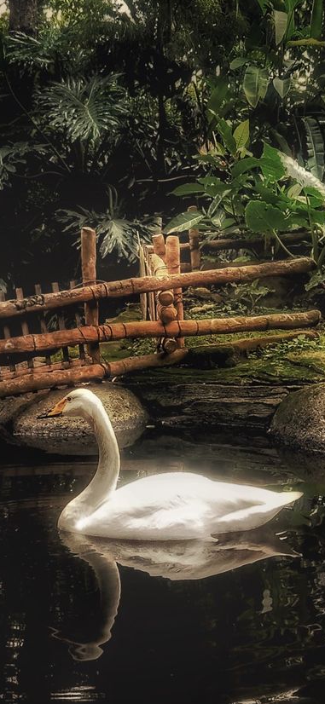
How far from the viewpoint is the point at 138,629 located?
2.21 meters

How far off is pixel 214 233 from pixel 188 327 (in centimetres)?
133

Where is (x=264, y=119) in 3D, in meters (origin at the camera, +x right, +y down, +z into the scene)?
(0.69, -1.57, 6.11)

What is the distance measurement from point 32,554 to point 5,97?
14.7 ft

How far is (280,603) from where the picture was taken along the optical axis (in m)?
2.33

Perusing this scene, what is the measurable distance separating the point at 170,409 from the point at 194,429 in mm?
279

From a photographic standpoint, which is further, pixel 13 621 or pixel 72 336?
pixel 72 336

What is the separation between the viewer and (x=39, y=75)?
251 inches

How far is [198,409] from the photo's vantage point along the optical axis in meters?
4.59

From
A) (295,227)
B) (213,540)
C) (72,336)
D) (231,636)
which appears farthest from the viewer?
(295,227)

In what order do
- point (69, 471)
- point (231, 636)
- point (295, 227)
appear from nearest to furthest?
point (231, 636)
point (69, 471)
point (295, 227)

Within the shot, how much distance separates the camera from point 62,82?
6217 mm

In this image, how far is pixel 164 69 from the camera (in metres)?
6.30

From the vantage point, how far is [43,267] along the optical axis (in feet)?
20.9

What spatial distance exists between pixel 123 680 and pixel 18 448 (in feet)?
7.65

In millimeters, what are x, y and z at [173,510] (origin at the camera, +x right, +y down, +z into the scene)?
(35, 500, 2737)

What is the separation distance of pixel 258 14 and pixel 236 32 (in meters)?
0.19

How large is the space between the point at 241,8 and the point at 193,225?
4.88 ft

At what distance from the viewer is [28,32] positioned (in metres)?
6.37

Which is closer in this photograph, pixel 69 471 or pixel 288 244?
pixel 69 471

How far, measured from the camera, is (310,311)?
5.05m

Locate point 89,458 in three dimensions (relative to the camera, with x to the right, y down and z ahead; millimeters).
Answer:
(-327, 484, 3909)

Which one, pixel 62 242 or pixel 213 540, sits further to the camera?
pixel 62 242
